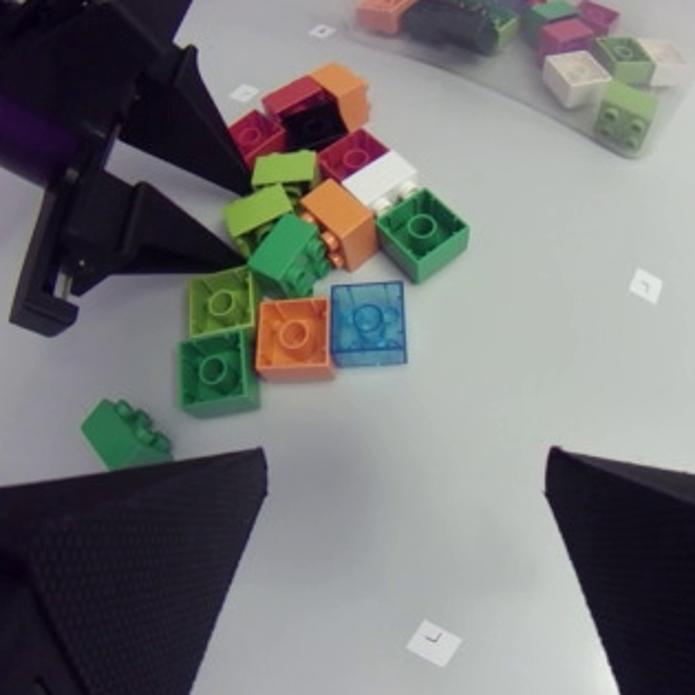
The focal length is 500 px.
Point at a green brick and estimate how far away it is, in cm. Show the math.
Location: (424, 234)
Edges: (390, 258), (451, 210)
Size in pixels = √((451 − 390)² + (258 − 210)²) = 78 px
True size ≈ 3.7 cm
Distance from the camera = focal length × true size / size in pixels = 500 × 3.7 / 78 = 23.7 cm
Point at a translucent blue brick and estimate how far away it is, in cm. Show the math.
Location: (371, 334)
Edges: (365, 283), (370, 364)
Size in pixels = √((370 − 365)² + (364 − 283)²) = 81 px
True size ≈ 3.6 cm
Distance from the camera = focal length × true size / size in pixels = 500 × 3.6 / 81 = 22.2 cm
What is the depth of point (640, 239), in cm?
24.7
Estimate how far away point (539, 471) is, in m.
0.203
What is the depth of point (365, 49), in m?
0.318
